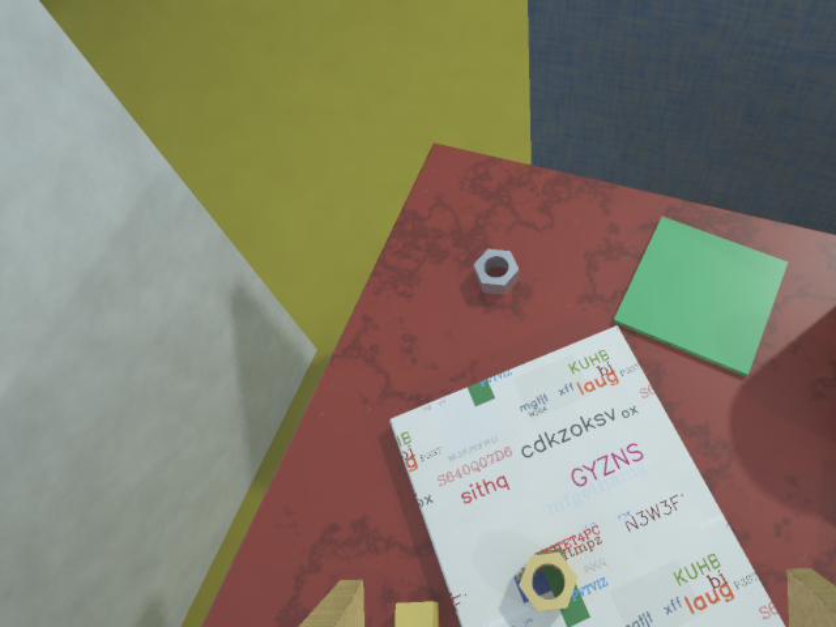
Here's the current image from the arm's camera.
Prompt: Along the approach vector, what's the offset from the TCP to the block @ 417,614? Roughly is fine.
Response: I'd say 18 cm.

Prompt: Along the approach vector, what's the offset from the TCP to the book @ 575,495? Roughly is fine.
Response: I'd say 21 cm.

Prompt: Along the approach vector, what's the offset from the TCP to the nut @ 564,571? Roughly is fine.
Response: I'd say 18 cm.

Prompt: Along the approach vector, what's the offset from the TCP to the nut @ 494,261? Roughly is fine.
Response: I'd say 28 cm.

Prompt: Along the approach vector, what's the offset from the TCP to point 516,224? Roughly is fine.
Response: I'd say 30 cm.

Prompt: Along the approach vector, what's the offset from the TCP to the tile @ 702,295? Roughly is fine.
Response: I'd say 27 cm.

